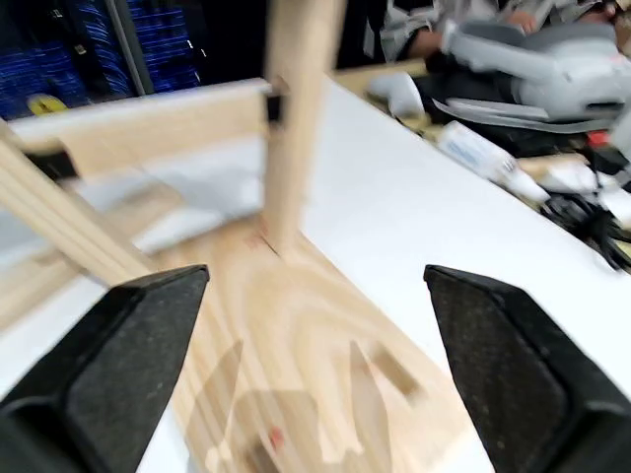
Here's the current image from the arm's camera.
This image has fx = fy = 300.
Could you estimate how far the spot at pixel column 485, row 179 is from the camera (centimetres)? Close to 35.7 centimetres.
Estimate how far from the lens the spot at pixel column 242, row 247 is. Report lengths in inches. That's 9.4 inches.
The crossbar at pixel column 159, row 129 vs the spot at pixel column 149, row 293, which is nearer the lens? the spot at pixel column 149, row 293
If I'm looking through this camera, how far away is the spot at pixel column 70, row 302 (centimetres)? Looks like 22.7 centimetres.
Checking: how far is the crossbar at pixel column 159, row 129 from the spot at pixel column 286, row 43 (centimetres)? About 7.7 centimetres apart.
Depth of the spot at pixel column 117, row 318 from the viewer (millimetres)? The camera is 60 millimetres from the spot at pixel column 117, row 318.
